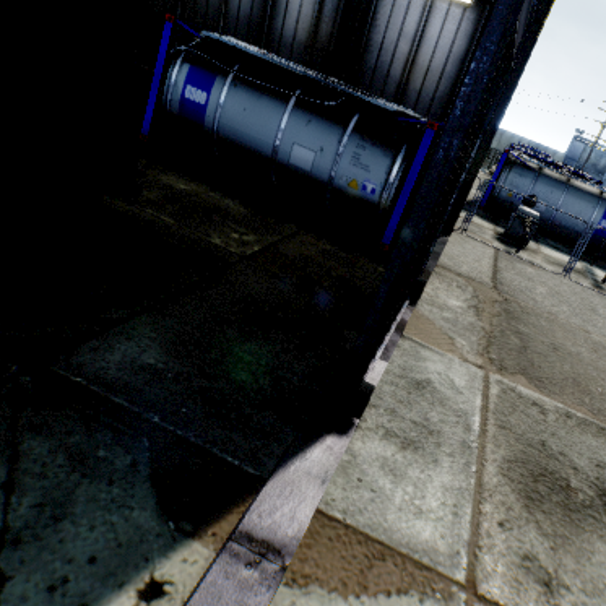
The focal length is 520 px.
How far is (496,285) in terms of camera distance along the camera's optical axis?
39.9ft

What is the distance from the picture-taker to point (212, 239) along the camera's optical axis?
9191mm

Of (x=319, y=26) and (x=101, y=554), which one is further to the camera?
(x=319, y=26)

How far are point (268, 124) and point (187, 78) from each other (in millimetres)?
2327

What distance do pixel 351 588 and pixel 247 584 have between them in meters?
0.81

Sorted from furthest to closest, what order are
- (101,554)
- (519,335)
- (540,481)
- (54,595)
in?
(519,335)
(540,481)
(101,554)
(54,595)

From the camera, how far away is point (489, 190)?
23627 millimetres

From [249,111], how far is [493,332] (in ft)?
24.4

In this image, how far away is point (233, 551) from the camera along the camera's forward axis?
13.4ft

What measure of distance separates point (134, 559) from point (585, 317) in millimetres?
11687

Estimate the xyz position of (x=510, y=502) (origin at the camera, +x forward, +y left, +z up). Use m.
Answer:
(5.47, -2.23, -2.11)

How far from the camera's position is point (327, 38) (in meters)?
14.0

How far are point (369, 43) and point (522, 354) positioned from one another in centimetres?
954

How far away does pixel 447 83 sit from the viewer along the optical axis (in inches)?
521

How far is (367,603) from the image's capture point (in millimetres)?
4058

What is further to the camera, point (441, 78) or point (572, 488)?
point (441, 78)

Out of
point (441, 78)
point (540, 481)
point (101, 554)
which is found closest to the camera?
point (101, 554)

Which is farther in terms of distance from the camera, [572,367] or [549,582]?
[572,367]

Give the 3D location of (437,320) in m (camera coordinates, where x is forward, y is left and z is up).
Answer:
(9.13, -2.45, -0.30)

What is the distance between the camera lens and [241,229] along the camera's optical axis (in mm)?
10038

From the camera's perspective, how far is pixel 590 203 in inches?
877

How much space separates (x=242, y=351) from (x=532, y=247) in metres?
17.0

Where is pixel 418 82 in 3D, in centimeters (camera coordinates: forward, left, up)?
(1355, -319, 610)
